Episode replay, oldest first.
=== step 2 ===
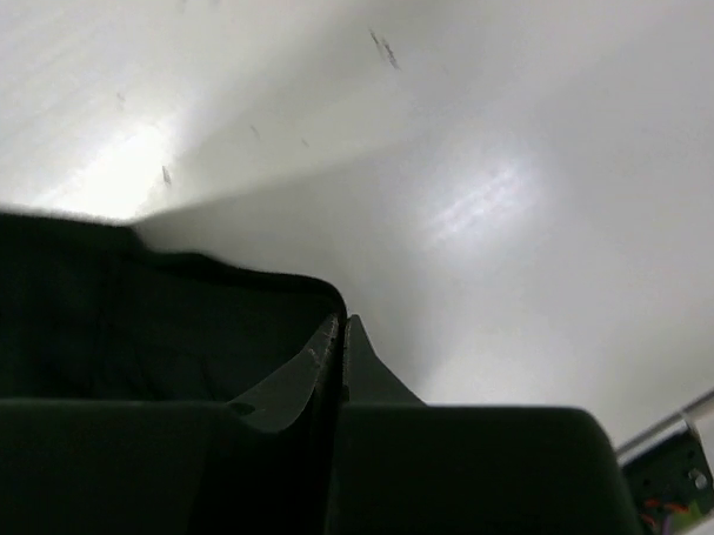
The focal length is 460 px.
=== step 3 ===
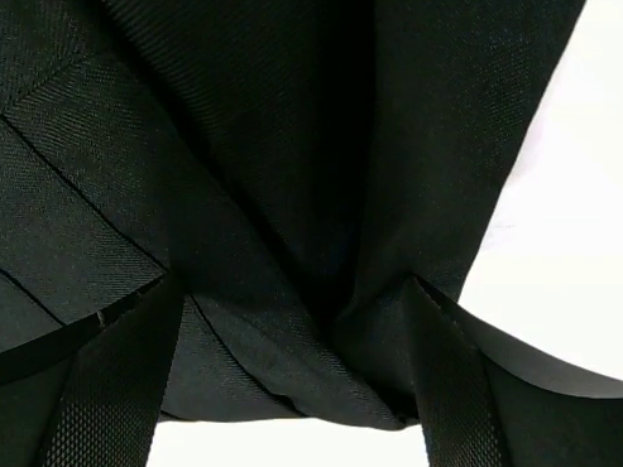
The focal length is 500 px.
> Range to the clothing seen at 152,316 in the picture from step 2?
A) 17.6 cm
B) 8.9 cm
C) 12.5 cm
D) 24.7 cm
D
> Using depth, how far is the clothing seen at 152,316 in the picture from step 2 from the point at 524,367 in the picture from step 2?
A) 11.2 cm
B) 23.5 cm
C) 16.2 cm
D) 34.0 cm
B
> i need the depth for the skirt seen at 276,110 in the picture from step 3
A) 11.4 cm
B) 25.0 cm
A
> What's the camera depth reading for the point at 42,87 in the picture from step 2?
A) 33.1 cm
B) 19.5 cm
B
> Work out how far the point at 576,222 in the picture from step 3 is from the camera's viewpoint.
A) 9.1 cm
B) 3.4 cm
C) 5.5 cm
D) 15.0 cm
D
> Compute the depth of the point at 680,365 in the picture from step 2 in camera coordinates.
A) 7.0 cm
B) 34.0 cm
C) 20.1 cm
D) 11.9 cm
B
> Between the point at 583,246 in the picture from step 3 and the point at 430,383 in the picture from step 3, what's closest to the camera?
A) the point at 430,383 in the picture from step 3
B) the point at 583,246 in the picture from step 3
A
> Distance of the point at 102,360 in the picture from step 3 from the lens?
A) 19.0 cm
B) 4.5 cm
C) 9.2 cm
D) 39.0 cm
C
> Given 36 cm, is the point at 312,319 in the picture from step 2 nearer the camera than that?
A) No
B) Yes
B
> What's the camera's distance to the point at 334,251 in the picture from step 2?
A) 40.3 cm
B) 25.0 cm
B
